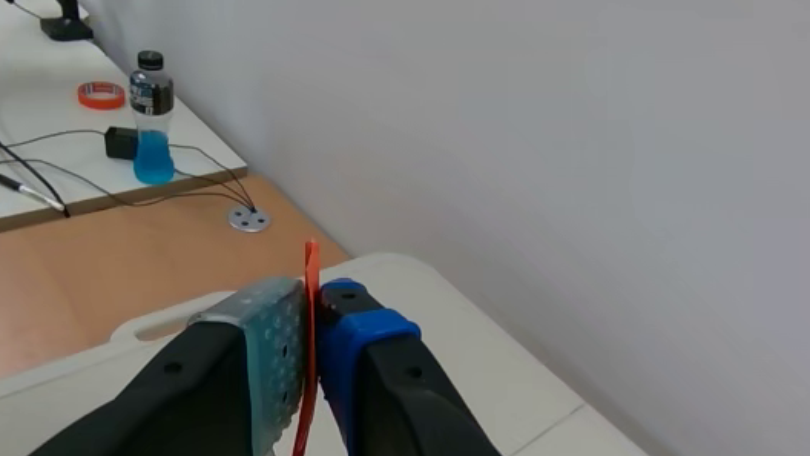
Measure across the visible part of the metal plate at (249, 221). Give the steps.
Real size: about 7.4 cm
Edge pixels: (228, 216), (270, 224)
Apparent size = sqrt((270 - 228)^2 + (224 - 216)^2) = 43 px
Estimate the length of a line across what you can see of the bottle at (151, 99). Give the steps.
Real size: about 22.4 cm
Edge pixels: (151, 51), (153, 183)
Apparent size = sqrt((153 - 151)^2 + (183 - 51)^2) = 132 px
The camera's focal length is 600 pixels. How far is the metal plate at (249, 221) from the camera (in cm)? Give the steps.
Distance = focal length * real size / apparent size = 600 * 7.4 / 43 = 103.3 cm
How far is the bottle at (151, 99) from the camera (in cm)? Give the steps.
Distance = focal length * real size / apparent size = 600 * 22.4 / 132 = 101.8 cm
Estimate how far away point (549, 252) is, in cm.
72.8
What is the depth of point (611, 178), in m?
0.639
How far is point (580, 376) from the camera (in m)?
0.751
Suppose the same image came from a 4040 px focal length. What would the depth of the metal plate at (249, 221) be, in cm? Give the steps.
Distance = focal length * real size / apparent size = 4040 * 7.4 / 43 = 695.3 cm
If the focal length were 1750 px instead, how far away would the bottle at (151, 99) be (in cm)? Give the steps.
Distance = focal length * real size / apparent size = 1750 * 22.4 / 132 = 297.0 cm
